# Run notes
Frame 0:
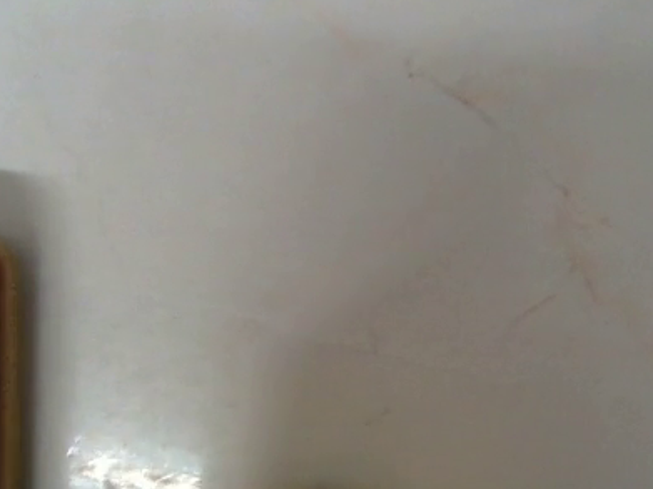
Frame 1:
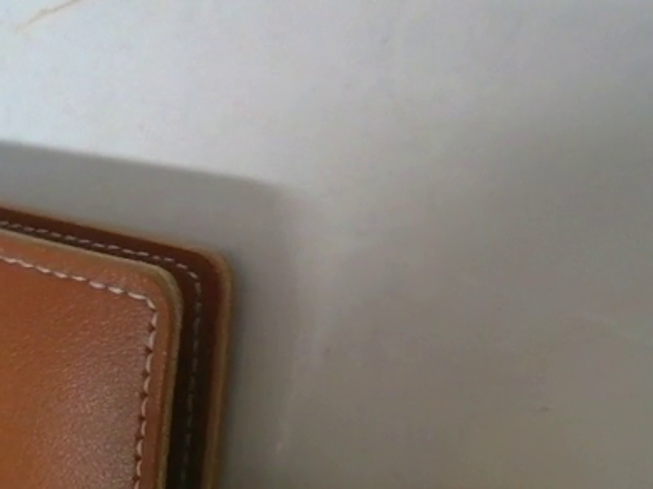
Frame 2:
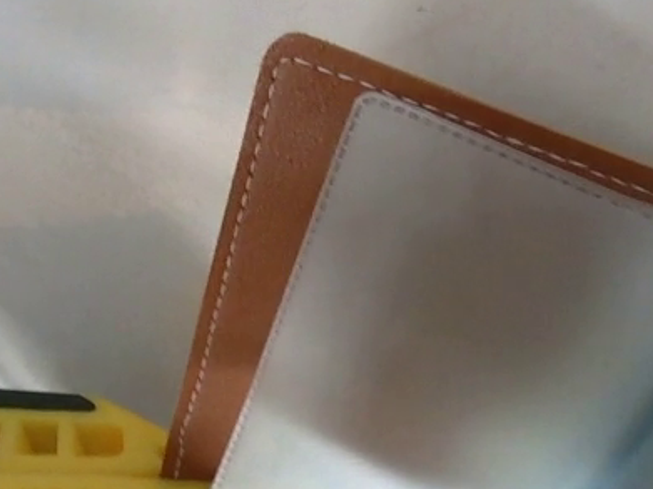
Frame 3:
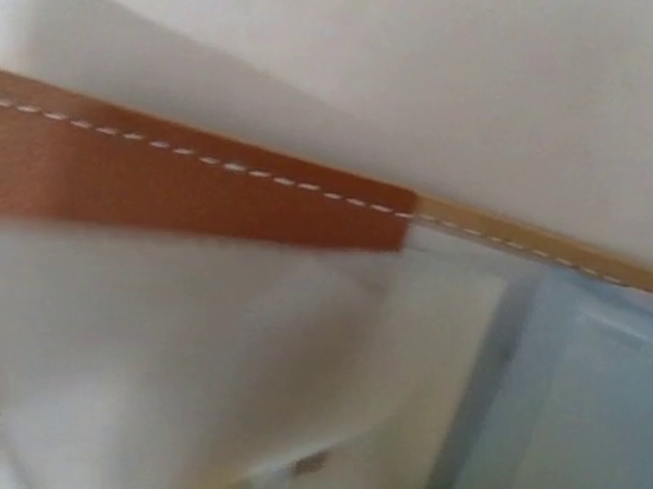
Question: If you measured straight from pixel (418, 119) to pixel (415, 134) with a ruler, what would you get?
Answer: around 2 mm

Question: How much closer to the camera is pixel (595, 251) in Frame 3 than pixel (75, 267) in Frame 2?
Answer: 114 mm

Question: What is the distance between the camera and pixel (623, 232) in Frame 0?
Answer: around 82 mm

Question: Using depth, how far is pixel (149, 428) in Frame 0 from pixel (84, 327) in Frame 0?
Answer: around 17 mm

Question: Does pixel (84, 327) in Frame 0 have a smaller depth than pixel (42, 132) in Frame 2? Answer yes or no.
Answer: yes

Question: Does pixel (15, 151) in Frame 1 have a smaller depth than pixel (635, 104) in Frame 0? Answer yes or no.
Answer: no

